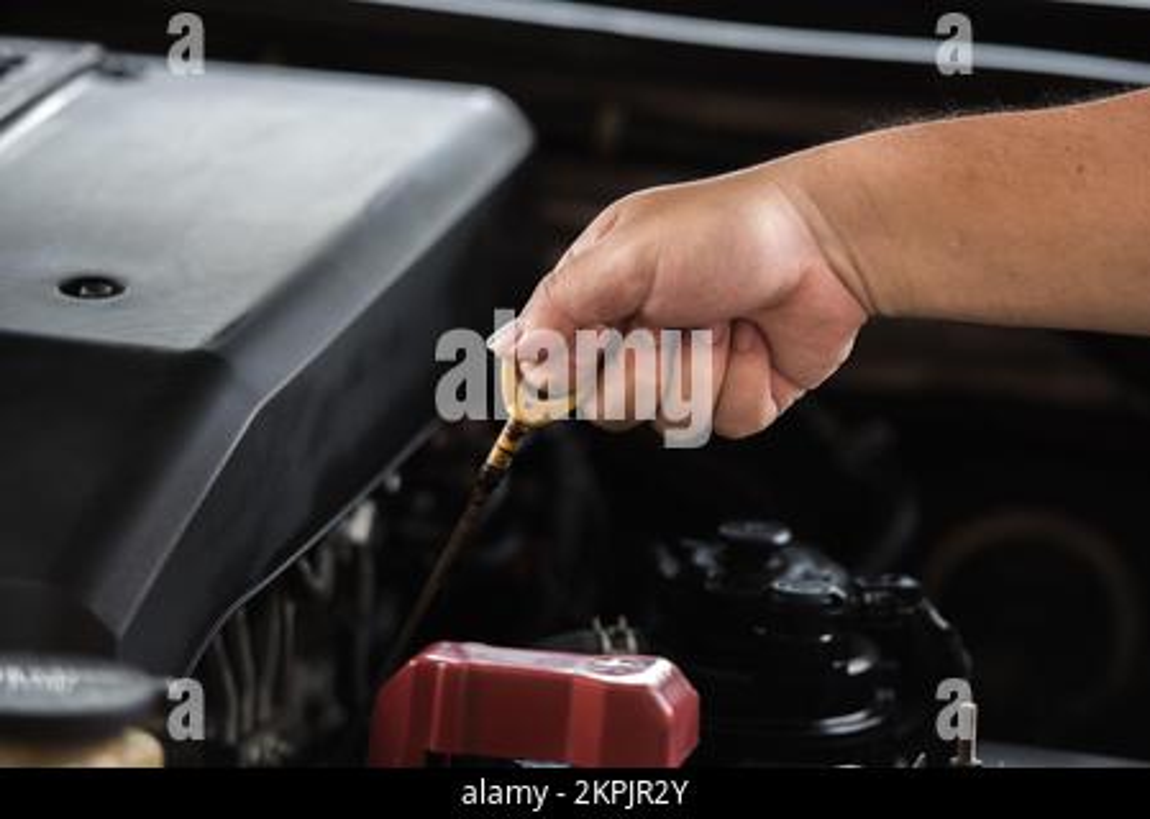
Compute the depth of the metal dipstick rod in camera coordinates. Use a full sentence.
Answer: The metal dipstick rod is at a depth of 109.9 cm.
